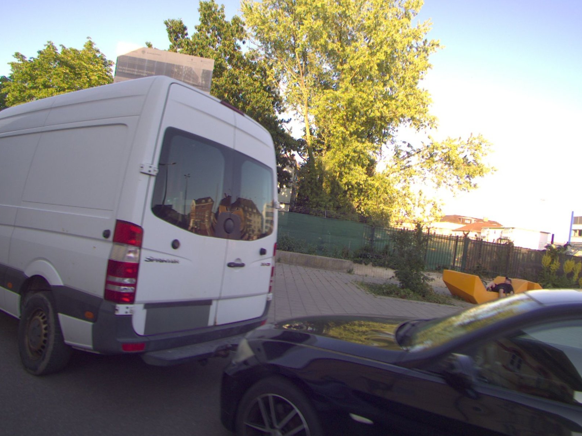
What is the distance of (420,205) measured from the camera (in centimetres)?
3156

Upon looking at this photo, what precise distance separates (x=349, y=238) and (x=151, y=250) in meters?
15.9

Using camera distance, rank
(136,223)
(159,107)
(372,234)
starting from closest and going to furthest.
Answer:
1. (136,223)
2. (159,107)
3. (372,234)

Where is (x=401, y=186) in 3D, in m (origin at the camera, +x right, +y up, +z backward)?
(9.99, 2.73, -32.49)

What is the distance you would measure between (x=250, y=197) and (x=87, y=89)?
192 centimetres

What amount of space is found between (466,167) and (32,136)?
31.2 meters

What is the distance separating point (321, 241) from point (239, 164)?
14.8 meters

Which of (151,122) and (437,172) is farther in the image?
(437,172)

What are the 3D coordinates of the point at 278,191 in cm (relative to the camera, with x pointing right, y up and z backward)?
(-14, 28, -406)

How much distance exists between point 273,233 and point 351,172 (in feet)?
79.1

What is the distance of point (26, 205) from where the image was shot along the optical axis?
3.56 metres

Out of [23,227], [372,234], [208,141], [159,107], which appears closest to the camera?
[159,107]

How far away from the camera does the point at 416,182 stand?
31.9 m

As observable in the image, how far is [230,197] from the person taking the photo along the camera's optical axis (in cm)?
340

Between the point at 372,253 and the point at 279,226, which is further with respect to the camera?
the point at 372,253

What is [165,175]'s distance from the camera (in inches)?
110

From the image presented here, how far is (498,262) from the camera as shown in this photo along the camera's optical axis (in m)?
18.4

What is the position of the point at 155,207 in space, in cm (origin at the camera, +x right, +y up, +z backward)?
(-102, 7, -273)

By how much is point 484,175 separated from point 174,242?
31851 mm

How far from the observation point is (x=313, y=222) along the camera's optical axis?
17926 mm

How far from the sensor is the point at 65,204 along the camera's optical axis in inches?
124

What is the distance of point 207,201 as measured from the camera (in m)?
4.77

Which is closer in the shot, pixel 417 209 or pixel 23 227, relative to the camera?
pixel 23 227
